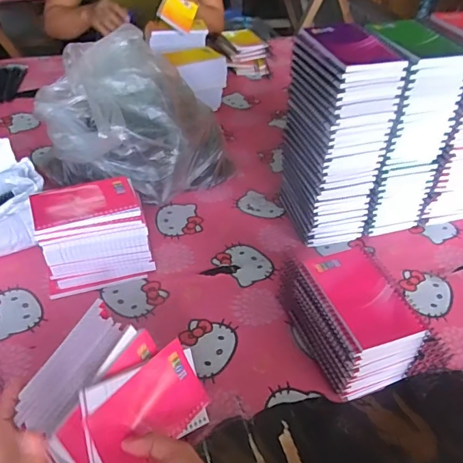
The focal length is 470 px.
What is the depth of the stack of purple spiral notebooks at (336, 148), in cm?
66.5
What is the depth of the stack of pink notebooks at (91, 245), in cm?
64.1
